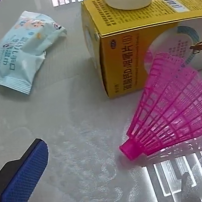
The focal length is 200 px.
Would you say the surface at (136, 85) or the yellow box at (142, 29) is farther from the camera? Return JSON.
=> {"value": "surface at (136, 85)"}
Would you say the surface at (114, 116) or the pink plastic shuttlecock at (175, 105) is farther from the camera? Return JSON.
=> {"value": "surface at (114, 116)"}
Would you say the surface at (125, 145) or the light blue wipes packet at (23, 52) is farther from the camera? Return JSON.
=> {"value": "light blue wipes packet at (23, 52)"}
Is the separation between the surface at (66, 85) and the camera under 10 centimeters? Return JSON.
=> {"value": false}
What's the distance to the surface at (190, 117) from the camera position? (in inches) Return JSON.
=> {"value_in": 4.8}
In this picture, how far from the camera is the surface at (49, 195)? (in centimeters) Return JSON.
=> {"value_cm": 13.4}
